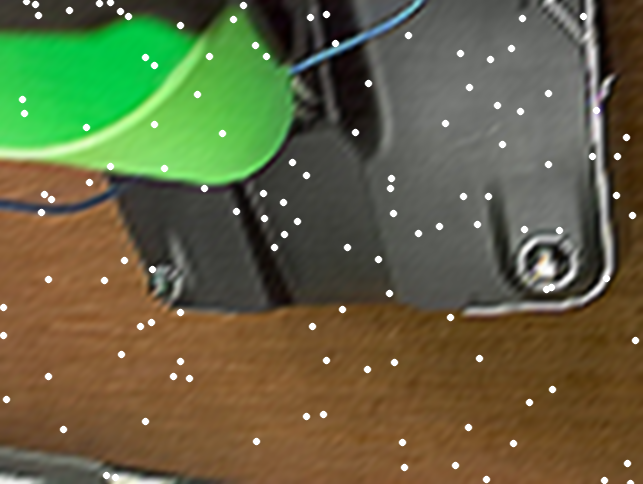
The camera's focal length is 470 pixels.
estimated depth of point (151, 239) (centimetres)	72.2
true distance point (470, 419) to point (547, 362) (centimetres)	17.8
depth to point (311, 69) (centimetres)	42.9
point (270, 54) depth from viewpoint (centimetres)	18.0
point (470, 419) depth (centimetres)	82.6
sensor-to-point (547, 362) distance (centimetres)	74.9
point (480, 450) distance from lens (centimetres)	82.2
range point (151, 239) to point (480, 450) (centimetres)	67.0
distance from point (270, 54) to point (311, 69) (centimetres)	26.3
